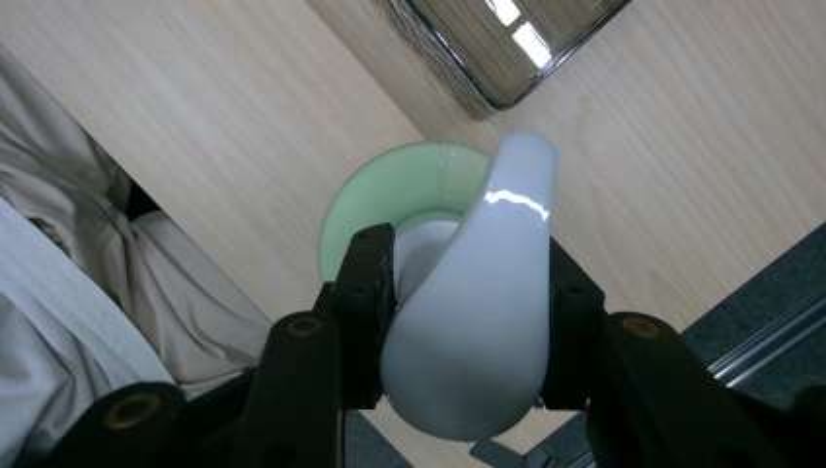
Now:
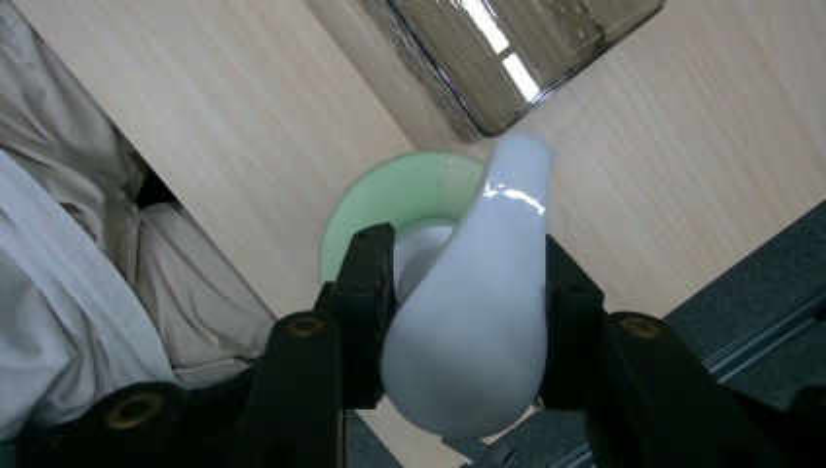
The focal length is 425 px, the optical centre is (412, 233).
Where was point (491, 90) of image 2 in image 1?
[502, 55]
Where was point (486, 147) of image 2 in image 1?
[498, 124]
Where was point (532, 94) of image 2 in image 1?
[550, 56]
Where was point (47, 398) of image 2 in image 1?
[40, 426]
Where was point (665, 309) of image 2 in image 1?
[718, 295]
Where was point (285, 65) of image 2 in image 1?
[263, 45]
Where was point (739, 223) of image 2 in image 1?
[807, 190]
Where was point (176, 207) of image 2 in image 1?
[166, 215]
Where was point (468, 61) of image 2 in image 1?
[472, 23]
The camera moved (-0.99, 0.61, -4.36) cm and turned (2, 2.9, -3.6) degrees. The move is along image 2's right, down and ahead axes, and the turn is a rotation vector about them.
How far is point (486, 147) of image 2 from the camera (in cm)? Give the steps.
Same point in image 1: (498, 124)
Lens distortion: small
Without the rotation = (498, 124) rotated by (-2, -2.9, 3.6) degrees = (481, 145)
Disparity in x = 481 − 486 = -5 px, too small to triangulate
Estimated depth ≈ 36.0 cm
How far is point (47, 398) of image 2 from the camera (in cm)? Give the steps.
Same point in image 1: (40, 426)
Lens distortion: small
Without the rotation = (40, 426) rotated by (-2, -2.9, 3.6) degrees = (-19, 428)
Disparity in x = -19 − 47 = -66 px
Pixels from centre = -19 − 412 = -431 px
Depth = (focal length × move right − pixels from centre × move ahead) ÷ disparity = (425 × (-0.99) − (-431) × (-4.36)) ÷ (-66) = (-420.75 − 1879.16) ÷ (-66) = -2299.91 ÷ (-66) = 34.8 cm
